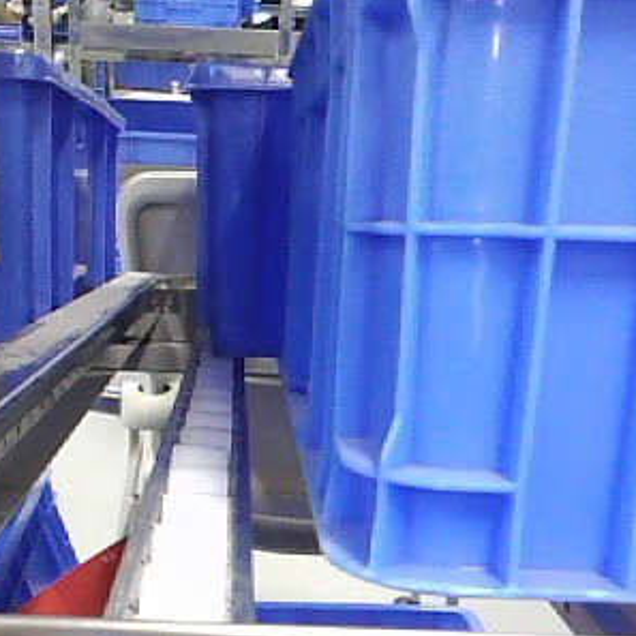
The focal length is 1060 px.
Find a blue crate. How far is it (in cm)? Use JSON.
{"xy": [240, 103], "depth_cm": 62.1}
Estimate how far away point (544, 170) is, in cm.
22.4
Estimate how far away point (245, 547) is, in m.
0.288
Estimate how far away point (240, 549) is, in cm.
28.5
